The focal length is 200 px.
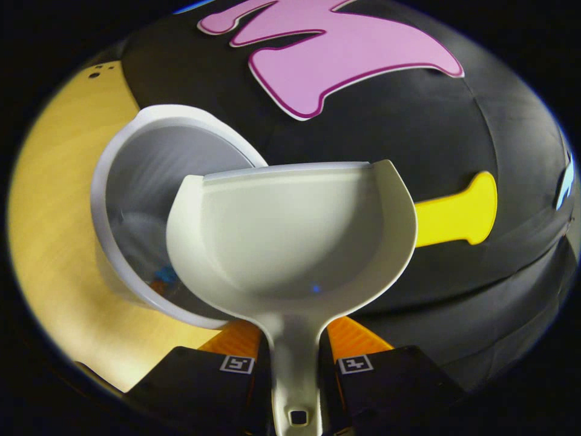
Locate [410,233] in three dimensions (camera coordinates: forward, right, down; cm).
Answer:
(12.4, 8.9, 1.2)

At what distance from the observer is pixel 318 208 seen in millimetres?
168

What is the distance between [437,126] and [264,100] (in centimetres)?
24.8

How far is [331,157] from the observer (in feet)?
0.862

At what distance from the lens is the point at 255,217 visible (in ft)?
0.556

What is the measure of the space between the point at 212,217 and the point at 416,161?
0.272 metres

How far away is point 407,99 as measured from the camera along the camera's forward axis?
0.170 metres

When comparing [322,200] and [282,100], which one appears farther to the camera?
[282,100]

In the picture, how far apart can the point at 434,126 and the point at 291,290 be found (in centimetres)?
28.8

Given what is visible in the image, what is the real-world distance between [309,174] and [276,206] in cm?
4.6

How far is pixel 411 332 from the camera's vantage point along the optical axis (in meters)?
0.336

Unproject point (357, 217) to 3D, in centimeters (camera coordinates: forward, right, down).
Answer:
(16.2, 5.9, -0.1)

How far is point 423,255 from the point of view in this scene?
30.0 centimetres

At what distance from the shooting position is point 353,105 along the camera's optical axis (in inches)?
7.98

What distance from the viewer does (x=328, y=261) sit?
0.495 ft

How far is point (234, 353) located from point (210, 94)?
0.362m

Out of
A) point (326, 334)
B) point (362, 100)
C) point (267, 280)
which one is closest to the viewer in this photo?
point (326, 334)

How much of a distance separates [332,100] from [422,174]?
0.174 meters

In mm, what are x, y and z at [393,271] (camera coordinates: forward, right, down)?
(115, 71, 42)

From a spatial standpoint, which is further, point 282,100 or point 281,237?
point 282,100

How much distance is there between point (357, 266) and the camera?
0.479 feet

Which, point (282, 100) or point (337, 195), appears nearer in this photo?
point (337, 195)

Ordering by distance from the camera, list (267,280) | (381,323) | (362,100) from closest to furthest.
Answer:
(267,280) → (362,100) → (381,323)
